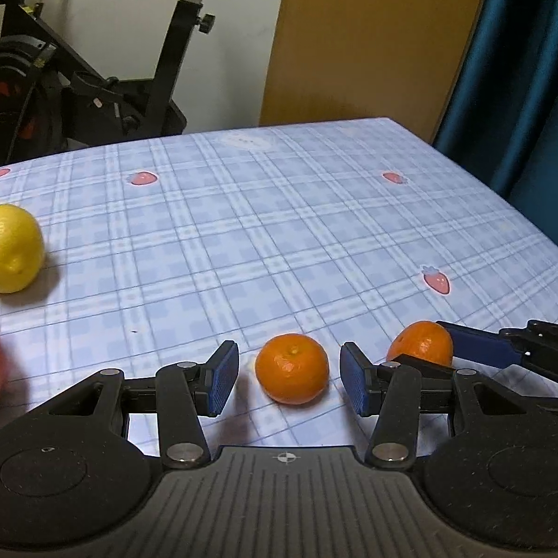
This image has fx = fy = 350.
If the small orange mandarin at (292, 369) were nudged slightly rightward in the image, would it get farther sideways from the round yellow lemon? yes
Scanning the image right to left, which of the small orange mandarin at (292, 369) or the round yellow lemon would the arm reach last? the round yellow lemon
